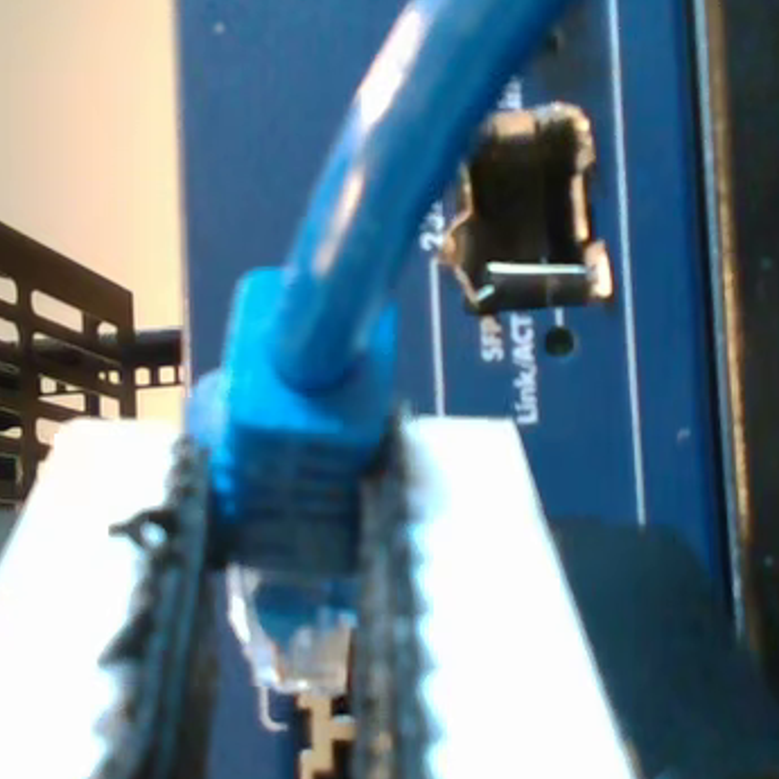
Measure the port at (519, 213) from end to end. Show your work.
Actual size: about 1.7 cm
Edge pixels: (506, 111), (531, 308)
Apparent size = sqrt((531 - 506)^2 + (308 - 111)^2) = 199 px
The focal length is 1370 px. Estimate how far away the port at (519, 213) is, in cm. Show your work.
Depth = focal length * actual size / apparent size = 1370 * 1.7 / 199 = 11.7 cm
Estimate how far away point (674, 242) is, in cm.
11.0
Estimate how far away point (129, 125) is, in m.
2.196
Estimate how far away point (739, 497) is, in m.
0.099
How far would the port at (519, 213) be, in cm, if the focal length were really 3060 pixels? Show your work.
Depth = focal length * actual size / apparent size = 3060 * 1.7 / 199 = 26.1 cm
